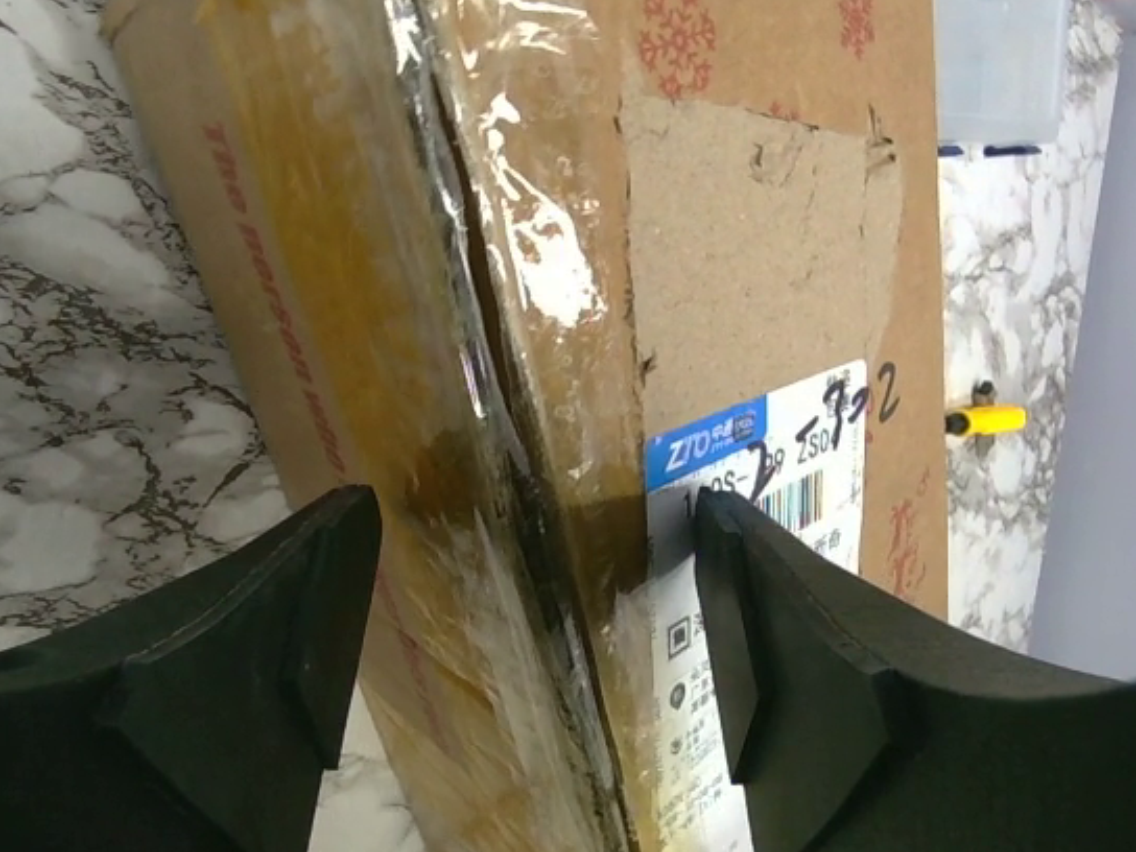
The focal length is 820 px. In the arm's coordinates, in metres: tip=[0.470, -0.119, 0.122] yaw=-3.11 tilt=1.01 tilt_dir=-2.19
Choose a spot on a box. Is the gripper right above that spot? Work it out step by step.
Box: at (543, 180)
Where the gripper would land: (533, 508)
Gap right in the image ≈ -0.016 m
Gap up in the image ≈ 0.055 m
Image right, in the arm's axes = (cos(yaw), sin(yaw)) = (cos(-3.11), sin(-3.11)) = (-1.000, -0.032)
Image up, in the arm's axes = (-sin(yaw), cos(yaw)) = (0.032, -1.000)
Move = gap right * image right + gap up * image up = -0.016 * (-1.000, -0.032) + 0.055 * (0.032, -1.000) = (0.018, -0.054) m
Target = tip + move = (0.470, -0.119) + (0.018, -0.054) = (0.488, -0.173) m
Distance to move = sqrt(0.018^2 + (-0.054)^2) = 0.057 m
Lined up (within 0.02 m)? 0.057 >= 0.02, so no
